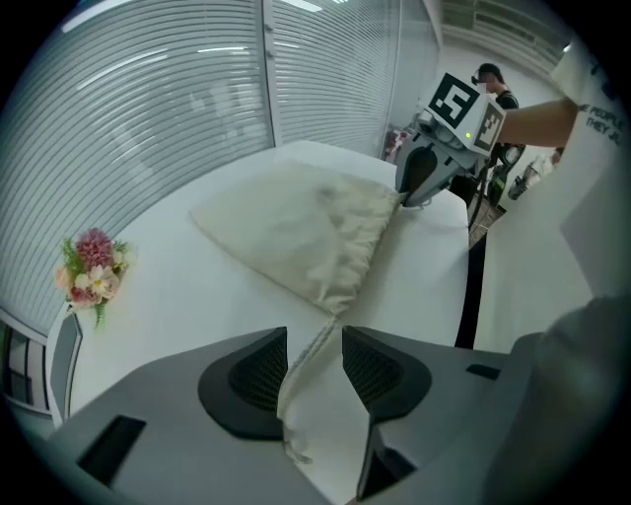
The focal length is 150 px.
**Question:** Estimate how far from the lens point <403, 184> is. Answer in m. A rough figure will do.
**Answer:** 0.20m

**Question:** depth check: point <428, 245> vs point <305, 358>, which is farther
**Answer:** Point <428, 245>

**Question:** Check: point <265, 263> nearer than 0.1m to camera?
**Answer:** No

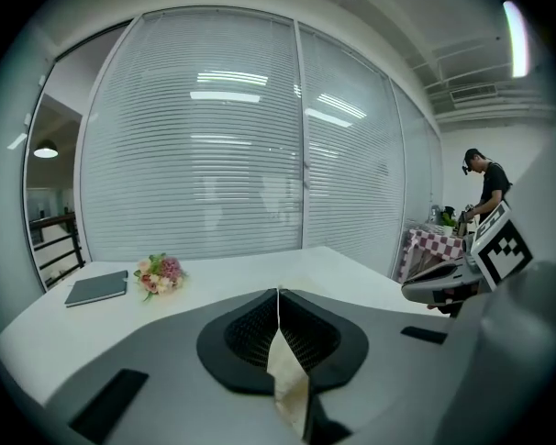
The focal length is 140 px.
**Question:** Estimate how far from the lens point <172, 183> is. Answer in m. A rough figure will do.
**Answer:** 0.46m

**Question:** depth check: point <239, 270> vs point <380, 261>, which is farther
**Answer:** Point <380, 261>

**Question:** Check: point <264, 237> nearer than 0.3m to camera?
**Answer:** No

